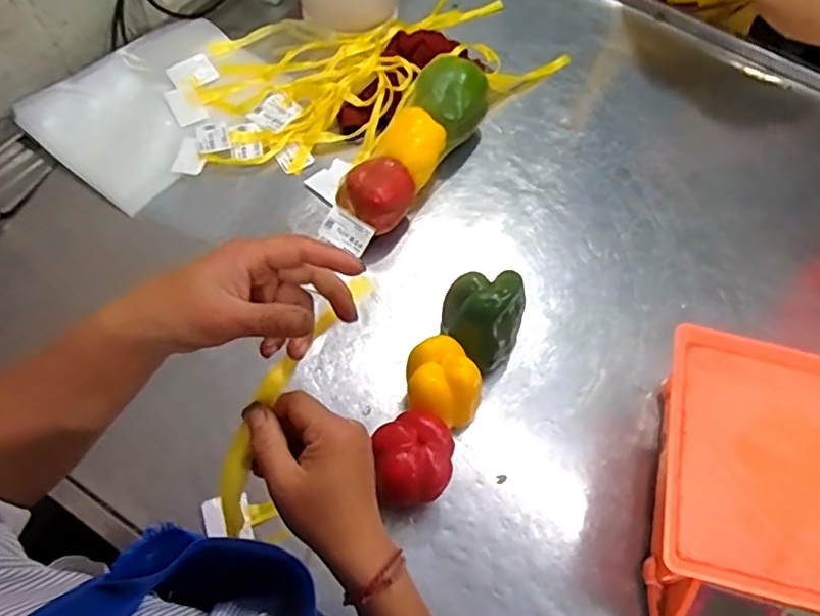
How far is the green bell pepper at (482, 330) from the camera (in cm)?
65.8
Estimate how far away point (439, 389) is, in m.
0.598
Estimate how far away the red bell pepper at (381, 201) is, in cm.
73.5
